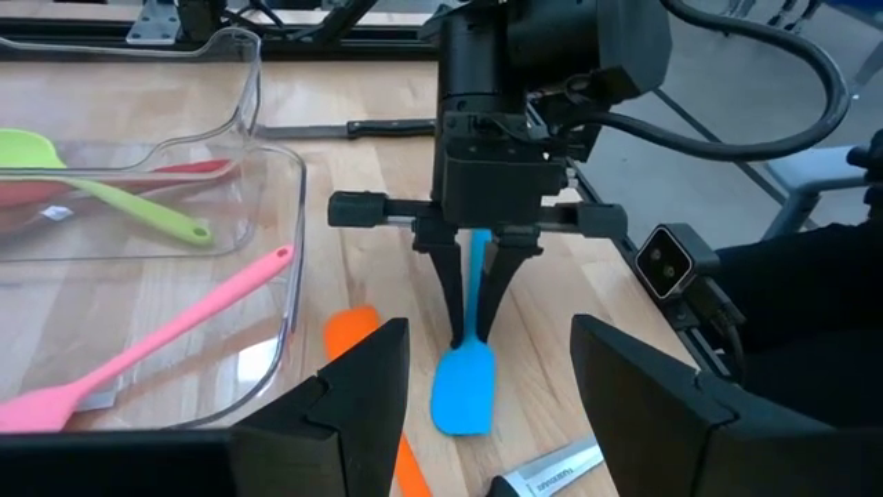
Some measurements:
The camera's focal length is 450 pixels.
To bring the green utensil seen at <25, 147> toward the orange spatula seen at <353, 323>, should the gripper drag it leftward in the image?
A: yes
B: no
=> B
Is 'go left' good advice for getting the gripper to the orange spatula seen at <353, 323>, judging by the camera view?
A: no
B: yes
=> B
A rangefinder aimed at the pink spatula seen at <37, 412> accidentally measured the green utensil seen at <25, 147> instead. Is the resulting reading for the pink spatula seen at <37, 412> too high or too low?
A: too high
B: too low
=> A
Does the green utensil seen at <25, 147> fail to be farther from the camera than the pink spatula seen at <37, 412>?
A: yes
B: no
=> B
Without any mirroring error, which side of the gripper does the pink spatula seen at <37, 412> show up on in the camera image, left or right?
A: right
B: left
=> B
